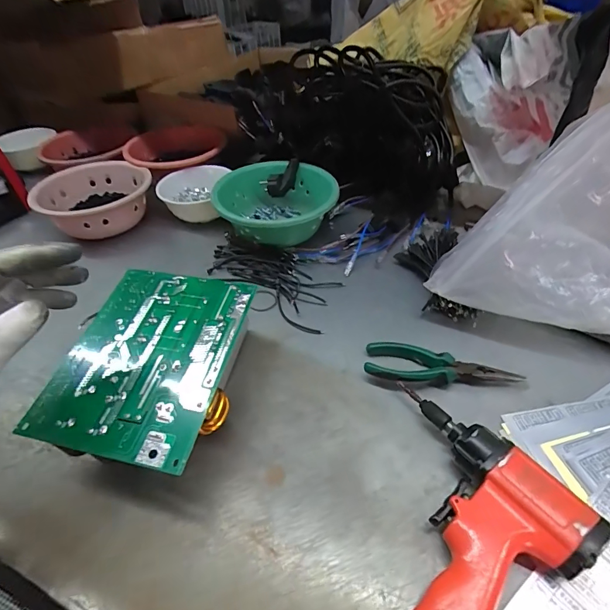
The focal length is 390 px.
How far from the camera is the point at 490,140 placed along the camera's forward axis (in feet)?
2.13

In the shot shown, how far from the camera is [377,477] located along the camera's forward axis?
342 mm

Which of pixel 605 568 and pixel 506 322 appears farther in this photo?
pixel 506 322

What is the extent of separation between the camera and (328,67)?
0.66m

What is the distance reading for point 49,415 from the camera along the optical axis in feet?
1.08

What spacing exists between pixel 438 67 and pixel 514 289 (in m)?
0.52

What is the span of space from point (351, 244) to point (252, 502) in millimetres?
365

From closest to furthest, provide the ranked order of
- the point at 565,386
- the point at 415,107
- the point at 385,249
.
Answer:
the point at 565,386, the point at 385,249, the point at 415,107

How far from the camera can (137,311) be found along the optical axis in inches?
15.55

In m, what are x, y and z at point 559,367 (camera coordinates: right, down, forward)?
(0.275, 0.068, 0.419)

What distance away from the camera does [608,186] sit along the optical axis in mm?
352

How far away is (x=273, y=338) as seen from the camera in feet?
1.50

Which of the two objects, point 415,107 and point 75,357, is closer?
point 75,357

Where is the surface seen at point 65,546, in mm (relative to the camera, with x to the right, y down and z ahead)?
(-193, 195, 313)

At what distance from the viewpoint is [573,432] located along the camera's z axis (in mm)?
356

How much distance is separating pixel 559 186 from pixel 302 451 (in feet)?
1.10

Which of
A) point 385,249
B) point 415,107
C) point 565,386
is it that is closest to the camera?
point 565,386

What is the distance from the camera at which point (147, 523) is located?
0.32 metres

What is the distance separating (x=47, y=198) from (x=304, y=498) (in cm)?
61.7

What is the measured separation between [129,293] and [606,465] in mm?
473

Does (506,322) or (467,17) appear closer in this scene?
(506,322)

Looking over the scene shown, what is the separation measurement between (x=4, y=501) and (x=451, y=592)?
371mm

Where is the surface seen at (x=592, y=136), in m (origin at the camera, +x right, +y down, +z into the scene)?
(0.249, -0.145, 0.335)
